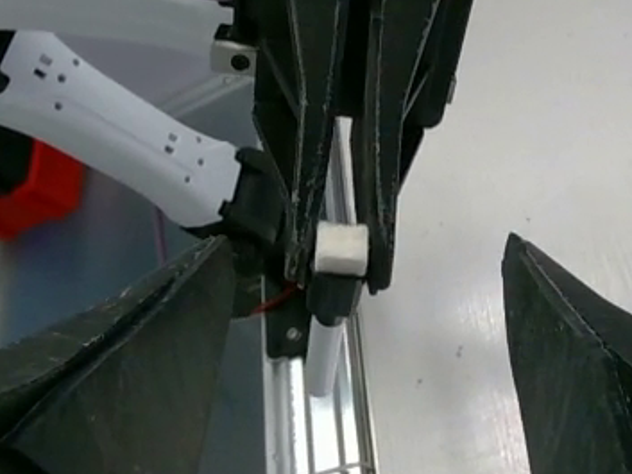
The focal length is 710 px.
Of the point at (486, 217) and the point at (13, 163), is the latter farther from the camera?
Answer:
Yes
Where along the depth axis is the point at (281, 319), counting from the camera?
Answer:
About 26.0 inches
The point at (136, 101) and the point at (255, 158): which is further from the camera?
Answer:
The point at (255, 158)
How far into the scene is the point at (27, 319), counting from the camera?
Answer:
About 34.9 inches
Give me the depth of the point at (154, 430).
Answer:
About 4.2 inches
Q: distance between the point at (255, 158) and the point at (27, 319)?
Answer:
About 17.3 inches
